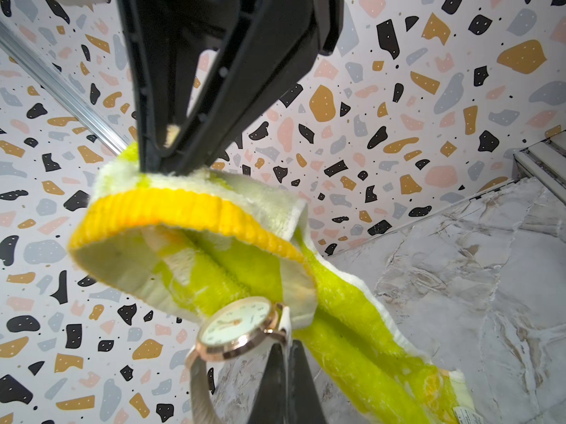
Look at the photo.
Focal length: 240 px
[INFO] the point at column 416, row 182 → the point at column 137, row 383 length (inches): 29.0
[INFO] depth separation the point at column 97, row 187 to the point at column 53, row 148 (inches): 18.5
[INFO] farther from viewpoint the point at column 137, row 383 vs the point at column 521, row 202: point at column 137, row 383
